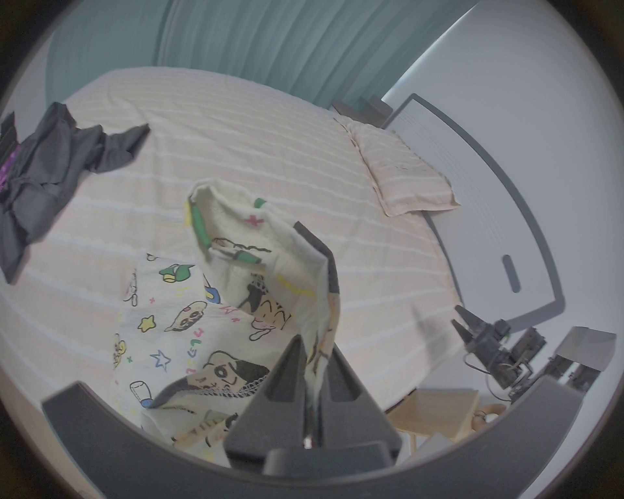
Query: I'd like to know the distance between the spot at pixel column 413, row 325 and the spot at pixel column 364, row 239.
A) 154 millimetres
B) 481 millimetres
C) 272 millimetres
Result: C
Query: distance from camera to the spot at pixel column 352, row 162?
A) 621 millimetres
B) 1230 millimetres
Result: A
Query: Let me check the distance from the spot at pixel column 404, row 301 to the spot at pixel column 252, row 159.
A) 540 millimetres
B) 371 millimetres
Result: A
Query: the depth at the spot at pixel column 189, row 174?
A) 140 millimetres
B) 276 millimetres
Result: B
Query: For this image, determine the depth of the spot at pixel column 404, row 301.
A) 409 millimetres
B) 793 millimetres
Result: A
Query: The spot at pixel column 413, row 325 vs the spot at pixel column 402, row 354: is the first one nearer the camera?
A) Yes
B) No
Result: B
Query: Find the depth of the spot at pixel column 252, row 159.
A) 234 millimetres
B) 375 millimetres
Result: B
